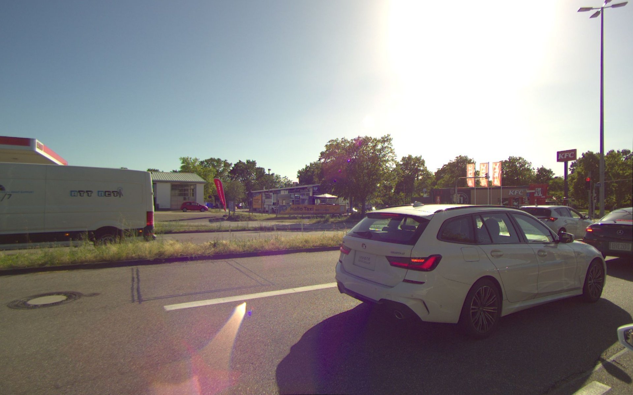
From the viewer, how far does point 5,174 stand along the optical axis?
852 centimetres

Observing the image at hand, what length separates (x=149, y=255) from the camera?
301 inches

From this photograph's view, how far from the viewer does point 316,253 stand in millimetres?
9030

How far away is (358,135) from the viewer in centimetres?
3293

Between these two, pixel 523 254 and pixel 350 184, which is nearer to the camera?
pixel 523 254

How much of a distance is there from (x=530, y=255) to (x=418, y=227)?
1715 millimetres

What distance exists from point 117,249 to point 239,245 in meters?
2.85

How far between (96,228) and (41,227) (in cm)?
122

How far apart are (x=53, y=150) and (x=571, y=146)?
324ft

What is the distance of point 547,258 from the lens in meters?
4.34

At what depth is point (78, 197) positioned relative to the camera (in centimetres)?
925

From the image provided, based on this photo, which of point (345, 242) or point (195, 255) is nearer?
point (345, 242)

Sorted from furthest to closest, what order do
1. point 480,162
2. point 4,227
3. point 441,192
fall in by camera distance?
point 441,192
point 480,162
point 4,227

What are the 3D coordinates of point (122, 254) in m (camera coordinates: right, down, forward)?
(-4.54, 1.22, 7.49)

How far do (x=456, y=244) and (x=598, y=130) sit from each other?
2553cm

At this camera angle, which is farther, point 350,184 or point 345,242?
point 350,184

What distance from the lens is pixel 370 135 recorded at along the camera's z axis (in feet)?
109

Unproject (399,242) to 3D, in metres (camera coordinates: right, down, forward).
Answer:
(0.85, 0.43, 3.42)

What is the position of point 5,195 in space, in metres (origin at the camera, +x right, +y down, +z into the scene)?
(-8.20, -0.11, 8.48)

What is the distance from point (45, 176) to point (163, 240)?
3823 millimetres

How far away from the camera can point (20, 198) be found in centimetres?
860

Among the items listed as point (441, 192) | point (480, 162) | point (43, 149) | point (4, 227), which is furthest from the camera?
point (441, 192)

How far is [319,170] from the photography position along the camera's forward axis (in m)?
32.6
